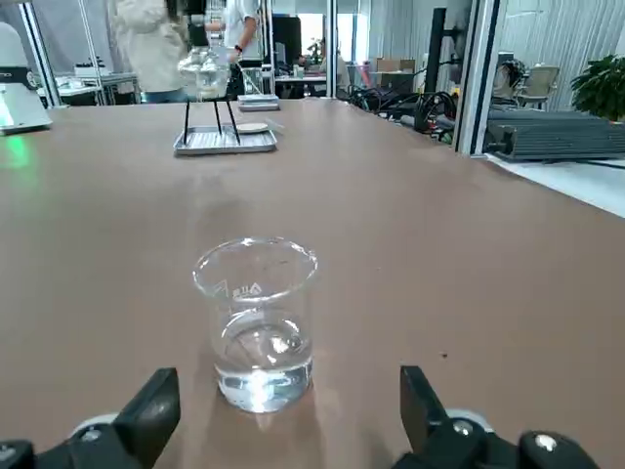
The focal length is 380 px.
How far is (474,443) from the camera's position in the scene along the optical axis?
8.9 cm

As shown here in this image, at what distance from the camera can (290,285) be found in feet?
0.693

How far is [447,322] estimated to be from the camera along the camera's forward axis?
0.254 meters

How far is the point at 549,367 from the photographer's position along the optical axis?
216mm

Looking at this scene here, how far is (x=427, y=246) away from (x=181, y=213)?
27.7 cm

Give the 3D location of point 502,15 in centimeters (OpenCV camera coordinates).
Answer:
(29.1, -34.1, 57.8)

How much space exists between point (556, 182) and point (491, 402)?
1.635 feet

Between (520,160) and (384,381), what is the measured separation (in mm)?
633

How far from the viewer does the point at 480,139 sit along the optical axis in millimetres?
660

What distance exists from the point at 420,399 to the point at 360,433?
3.21 inches

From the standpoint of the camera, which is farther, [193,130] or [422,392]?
[193,130]

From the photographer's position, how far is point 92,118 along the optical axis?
1.181m

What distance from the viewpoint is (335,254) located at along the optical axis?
344mm

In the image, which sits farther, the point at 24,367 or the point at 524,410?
the point at 24,367

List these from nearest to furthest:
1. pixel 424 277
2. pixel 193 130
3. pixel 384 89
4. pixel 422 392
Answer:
pixel 422 392
pixel 424 277
pixel 193 130
pixel 384 89

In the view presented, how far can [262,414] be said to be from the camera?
0.188 m

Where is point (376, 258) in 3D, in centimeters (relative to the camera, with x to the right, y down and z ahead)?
(5.6, 2.0, 33.8)
